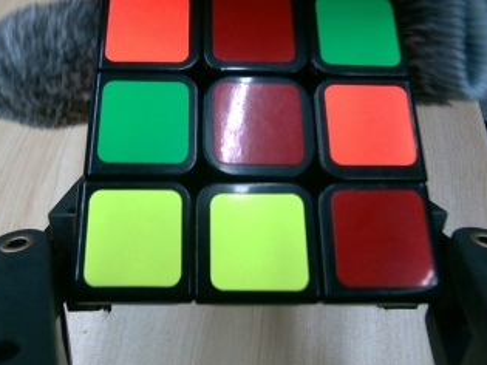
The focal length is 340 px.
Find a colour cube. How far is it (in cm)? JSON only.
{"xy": [257, 146], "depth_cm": 7.4}
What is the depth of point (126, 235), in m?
0.069
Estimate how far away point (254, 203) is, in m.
0.070
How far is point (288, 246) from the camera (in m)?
0.068
